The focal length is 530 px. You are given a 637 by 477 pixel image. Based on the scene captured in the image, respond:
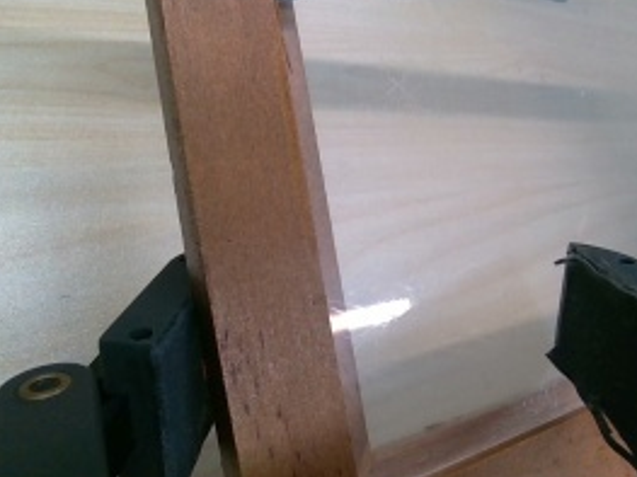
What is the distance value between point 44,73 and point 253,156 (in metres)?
0.10

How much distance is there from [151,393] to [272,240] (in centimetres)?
2.4

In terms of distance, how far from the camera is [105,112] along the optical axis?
145 millimetres

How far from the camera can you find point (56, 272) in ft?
0.40

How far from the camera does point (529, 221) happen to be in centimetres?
20.4

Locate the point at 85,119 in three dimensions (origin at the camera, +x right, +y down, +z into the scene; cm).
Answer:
(-6.1, -3.1, 14.2)

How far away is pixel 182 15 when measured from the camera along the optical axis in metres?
0.07

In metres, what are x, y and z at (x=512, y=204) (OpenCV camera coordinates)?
(0.077, -0.013, 0.203)

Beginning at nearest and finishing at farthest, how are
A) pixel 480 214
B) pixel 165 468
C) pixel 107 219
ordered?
pixel 165 468 → pixel 107 219 → pixel 480 214

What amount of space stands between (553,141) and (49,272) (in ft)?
0.69

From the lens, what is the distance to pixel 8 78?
0.453ft

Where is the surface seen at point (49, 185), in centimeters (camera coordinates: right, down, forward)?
(-6.5, -1.3, 13.1)

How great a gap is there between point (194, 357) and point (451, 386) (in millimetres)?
101

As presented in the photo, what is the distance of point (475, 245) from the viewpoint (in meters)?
0.18

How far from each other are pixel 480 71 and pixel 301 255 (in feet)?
0.64

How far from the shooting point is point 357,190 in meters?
0.17

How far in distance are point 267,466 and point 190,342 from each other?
19 mm

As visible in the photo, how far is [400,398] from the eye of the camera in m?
0.14

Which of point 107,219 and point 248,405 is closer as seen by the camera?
point 248,405

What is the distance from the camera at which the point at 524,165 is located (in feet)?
0.72

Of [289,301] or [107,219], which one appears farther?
[107,219]

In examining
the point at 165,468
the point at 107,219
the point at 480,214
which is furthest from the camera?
the point at 480,214
